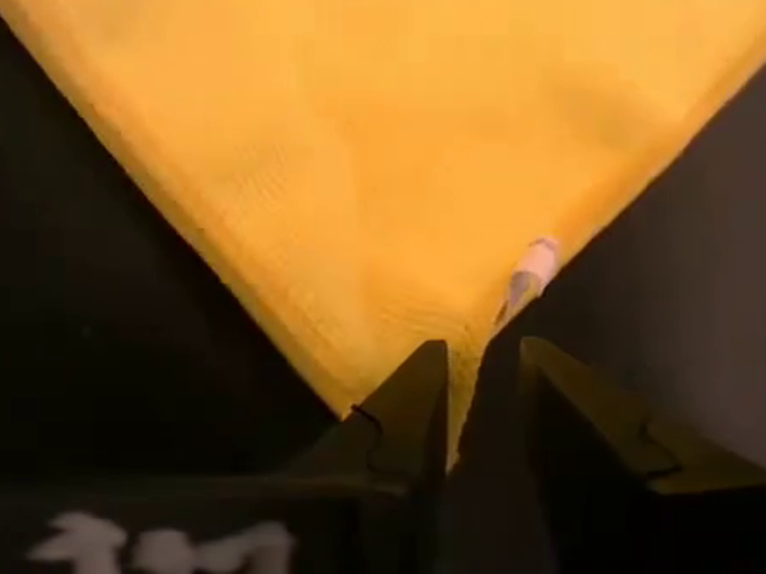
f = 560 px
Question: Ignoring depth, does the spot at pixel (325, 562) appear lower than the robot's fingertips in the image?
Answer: yes

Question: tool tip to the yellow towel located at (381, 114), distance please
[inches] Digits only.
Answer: 2.5

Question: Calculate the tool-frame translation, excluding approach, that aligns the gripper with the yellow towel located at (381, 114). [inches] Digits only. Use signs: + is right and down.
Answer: -0.9, -1.7

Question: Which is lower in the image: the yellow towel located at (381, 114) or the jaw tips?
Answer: the jaw tips

